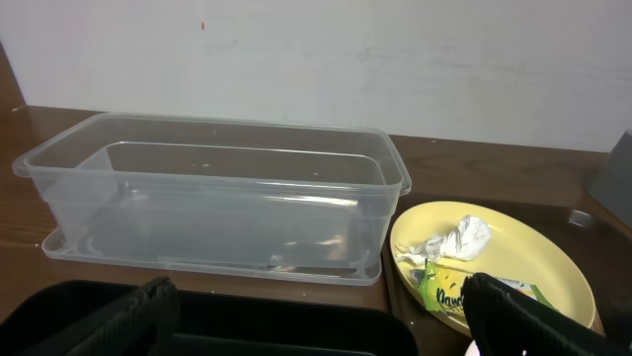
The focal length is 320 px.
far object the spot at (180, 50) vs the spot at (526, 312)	the spot at (180, 50)
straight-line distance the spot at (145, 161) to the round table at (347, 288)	not found
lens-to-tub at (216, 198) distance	10.4 in
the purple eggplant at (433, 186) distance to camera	no purple eggplant in view
